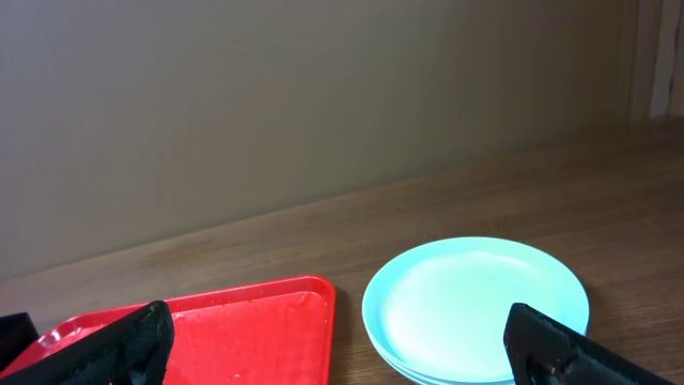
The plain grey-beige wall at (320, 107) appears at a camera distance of 592 mm.
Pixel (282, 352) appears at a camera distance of 337 mm.
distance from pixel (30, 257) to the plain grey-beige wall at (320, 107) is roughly 654 mm
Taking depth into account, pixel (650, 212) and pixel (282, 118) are 514 mm apart.
